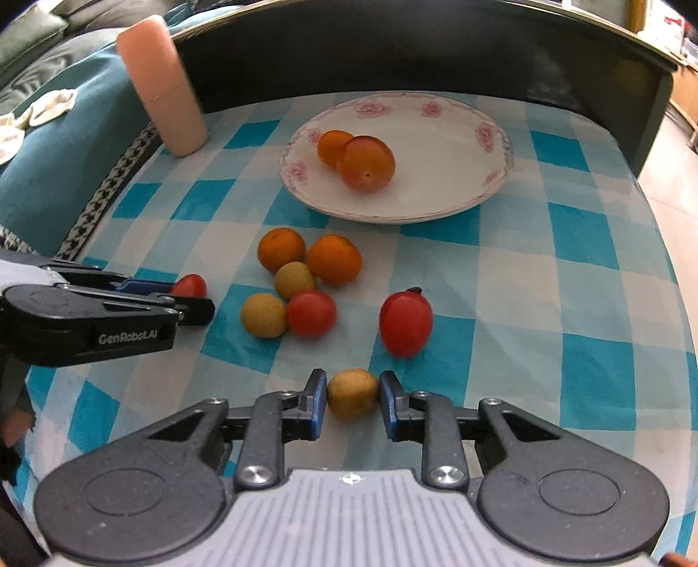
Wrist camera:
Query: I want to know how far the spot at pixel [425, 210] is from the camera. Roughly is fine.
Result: Approx. 0.22 metres
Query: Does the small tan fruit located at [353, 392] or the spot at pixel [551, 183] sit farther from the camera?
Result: The spot at pixel [551, 183]
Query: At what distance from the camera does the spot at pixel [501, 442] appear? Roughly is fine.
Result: Approx. 0.07 metres
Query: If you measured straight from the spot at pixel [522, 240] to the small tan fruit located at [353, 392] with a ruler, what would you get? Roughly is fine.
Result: Approx. 0.16 metres
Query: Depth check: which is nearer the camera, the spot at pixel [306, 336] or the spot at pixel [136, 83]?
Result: The spot at pixel [306, 336]
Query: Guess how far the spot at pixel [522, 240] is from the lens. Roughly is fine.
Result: Approx. 0.20 metres
